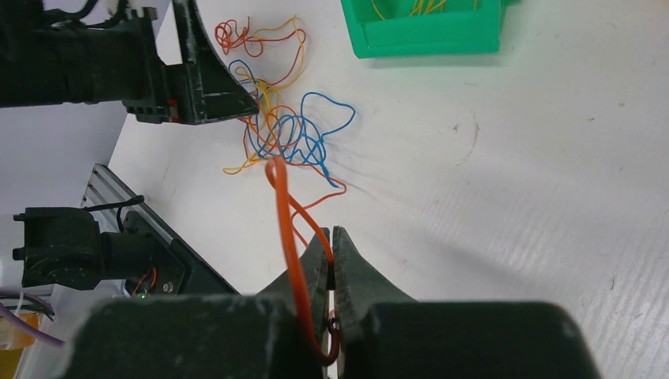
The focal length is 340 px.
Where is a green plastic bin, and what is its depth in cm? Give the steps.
Position in the image: (426, 35)
Edges: (348, 29), (500, 29)
Apparent size = 500 − 348 = 152 px
Actual size ≈ 12.0 cm
Distance from the camera = focal length × actual size / apparent size = 340 × 12.0 / 152 = 26.8 cm
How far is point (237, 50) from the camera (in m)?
0.456
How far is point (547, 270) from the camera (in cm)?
21.5
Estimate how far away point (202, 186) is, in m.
0.446
